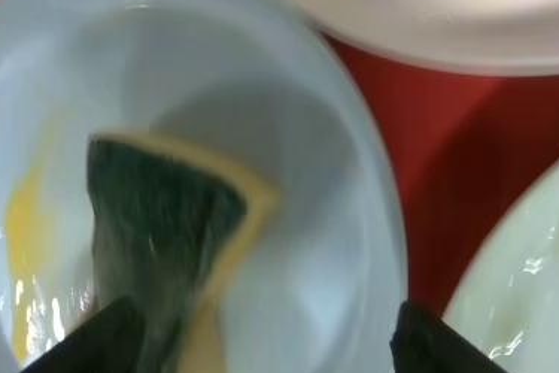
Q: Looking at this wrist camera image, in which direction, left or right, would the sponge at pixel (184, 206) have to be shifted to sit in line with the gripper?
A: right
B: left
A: A
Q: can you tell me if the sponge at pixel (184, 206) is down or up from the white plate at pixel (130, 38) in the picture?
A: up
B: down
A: B
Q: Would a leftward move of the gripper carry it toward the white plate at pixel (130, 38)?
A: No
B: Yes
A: B
